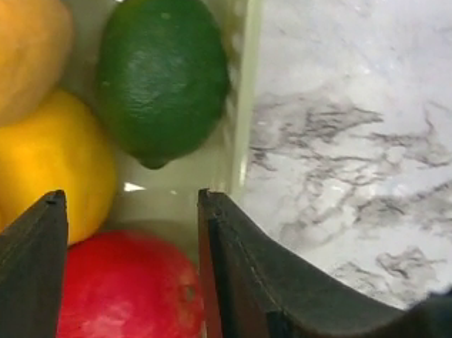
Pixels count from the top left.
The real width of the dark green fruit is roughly 6.6 centimetres.
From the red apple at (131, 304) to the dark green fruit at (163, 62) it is 10.8 centimetres.
